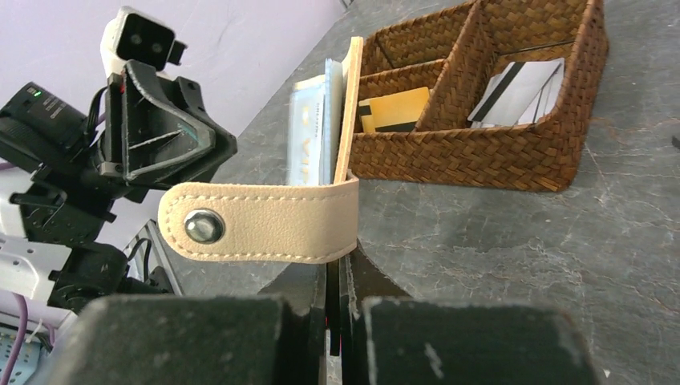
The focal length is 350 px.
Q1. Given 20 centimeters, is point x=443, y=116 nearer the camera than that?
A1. no

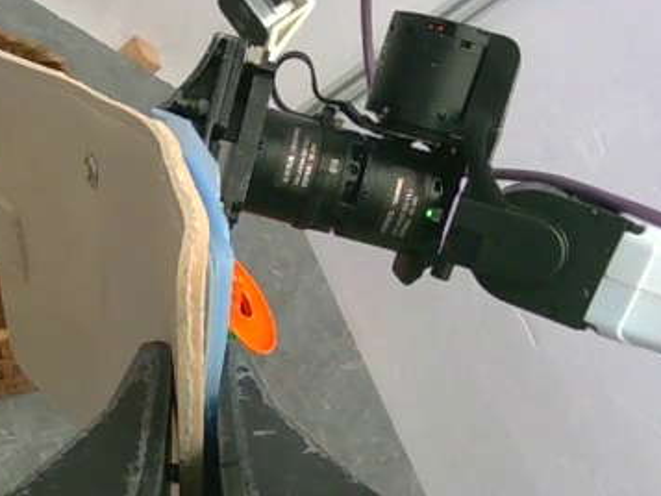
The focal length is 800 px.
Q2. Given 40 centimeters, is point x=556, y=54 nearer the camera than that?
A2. no

